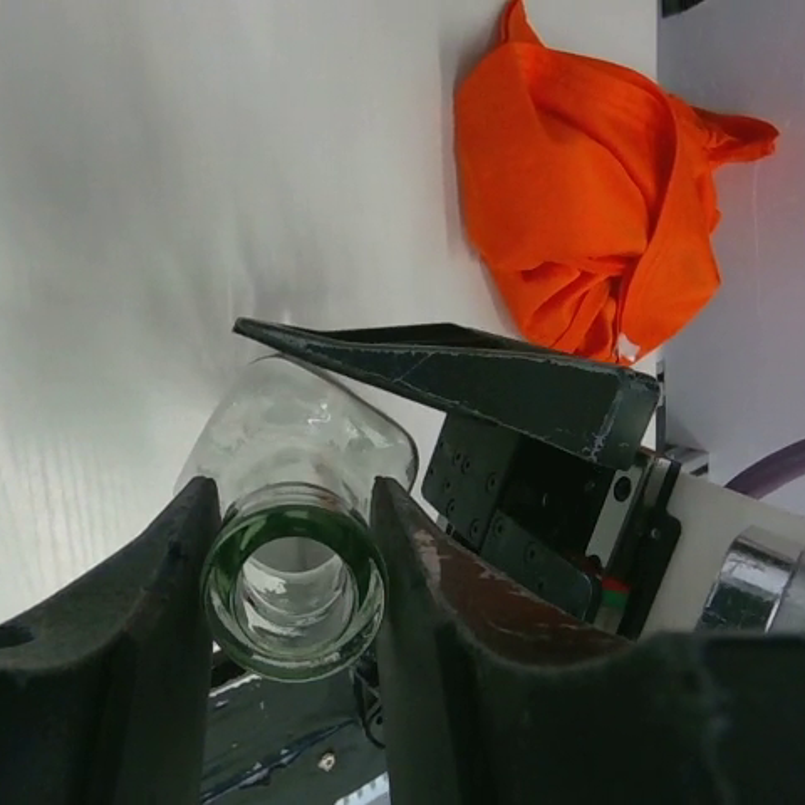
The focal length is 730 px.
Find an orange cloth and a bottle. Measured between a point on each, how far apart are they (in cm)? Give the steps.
Orange cloth: pixel (592, 155), depth ≈ 40.6 cm
Bottle: pixel (316, 571), depth ≈ 12.8 cm
Difference in the image plane ≈ 23.4 cm
Depth difference = 40.6 − 12.8 = 27.8 cm
Distance = √(difference in the image plane² + depth difference²) = √(23.4² + 27.8²) = 36.3 cm
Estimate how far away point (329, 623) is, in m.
0.12
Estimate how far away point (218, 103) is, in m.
0.35
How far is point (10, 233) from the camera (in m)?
0.30
